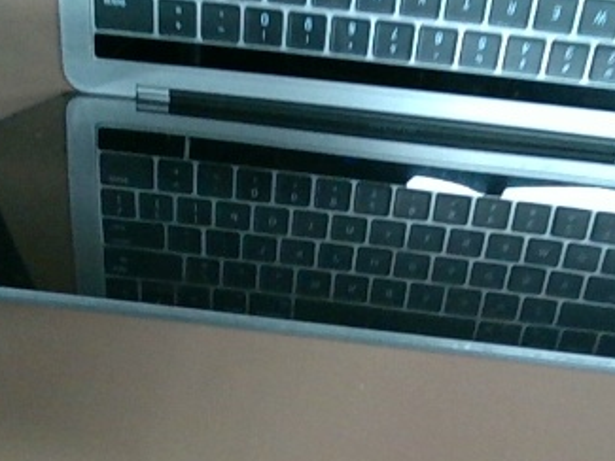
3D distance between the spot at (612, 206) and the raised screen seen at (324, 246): 122 millimetres
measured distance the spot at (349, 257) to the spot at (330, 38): 158 millimetres
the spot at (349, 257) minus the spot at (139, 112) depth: -142 millimetres
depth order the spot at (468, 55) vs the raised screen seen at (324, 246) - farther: the spot at (468, 55)
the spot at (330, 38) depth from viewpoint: 327 millimetres
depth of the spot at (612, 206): 265 millimetres
